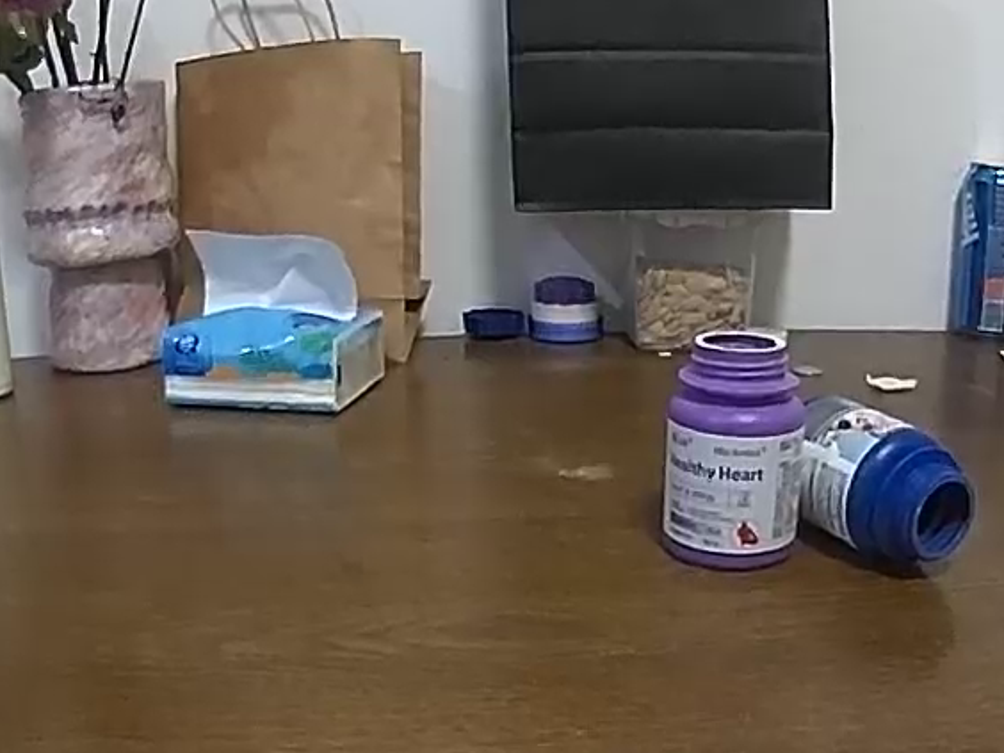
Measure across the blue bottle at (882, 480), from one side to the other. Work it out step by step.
Real span ≈ 6.5 cm
Edges: (852, 555), (907, 422)
Span in the image = √((907 − 852)² + (555 − 422)²) = 144 px
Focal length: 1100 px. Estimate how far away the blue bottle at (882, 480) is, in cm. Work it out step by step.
Depth = focal length × real span / span in the image = 1100 × 6.5 / 144 = 49.7 cm
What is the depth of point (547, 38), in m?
0.78
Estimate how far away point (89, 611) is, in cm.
44.8
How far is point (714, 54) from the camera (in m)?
0.77
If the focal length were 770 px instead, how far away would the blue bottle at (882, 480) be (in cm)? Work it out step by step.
Depth = focal length × real span / span in the image = 770 × 6.5 / 144 = 34.8 cm
